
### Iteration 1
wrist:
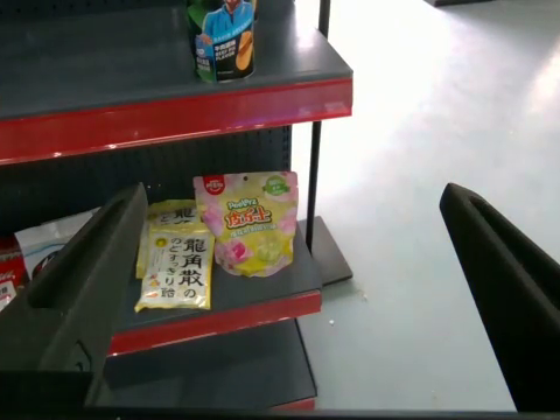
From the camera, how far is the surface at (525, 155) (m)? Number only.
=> 2.01
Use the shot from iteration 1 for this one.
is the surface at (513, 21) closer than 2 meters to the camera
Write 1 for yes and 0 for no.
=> 0

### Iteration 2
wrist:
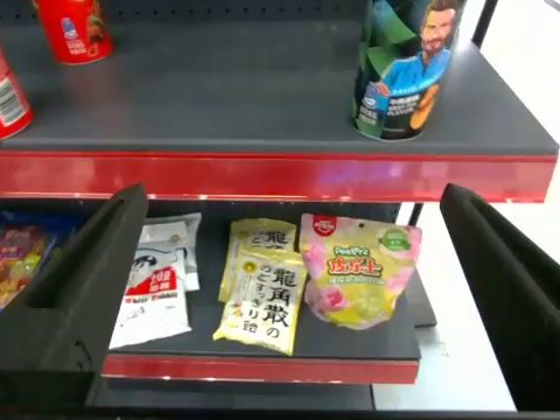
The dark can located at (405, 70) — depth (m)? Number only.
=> 0.28
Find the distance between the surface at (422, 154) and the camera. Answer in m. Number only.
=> 0.31
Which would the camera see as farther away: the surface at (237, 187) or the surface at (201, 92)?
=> surface at (201, 92)
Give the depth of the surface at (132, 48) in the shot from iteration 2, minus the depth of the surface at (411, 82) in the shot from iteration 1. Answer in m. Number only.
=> -1.97
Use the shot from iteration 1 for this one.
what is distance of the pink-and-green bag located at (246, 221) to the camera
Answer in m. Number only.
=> 0.67
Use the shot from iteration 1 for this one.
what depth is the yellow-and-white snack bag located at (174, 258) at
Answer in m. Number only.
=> 0.73
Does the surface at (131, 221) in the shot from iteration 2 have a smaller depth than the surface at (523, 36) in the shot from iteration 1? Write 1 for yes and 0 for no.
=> 1
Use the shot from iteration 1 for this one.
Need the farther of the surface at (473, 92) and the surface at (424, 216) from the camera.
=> surface at (473, 92)
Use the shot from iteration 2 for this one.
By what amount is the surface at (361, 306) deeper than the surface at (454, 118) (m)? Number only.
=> 0.28
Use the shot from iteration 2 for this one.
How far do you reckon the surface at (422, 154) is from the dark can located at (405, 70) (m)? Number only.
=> 0.07
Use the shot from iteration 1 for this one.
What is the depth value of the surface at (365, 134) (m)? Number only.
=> 2.07
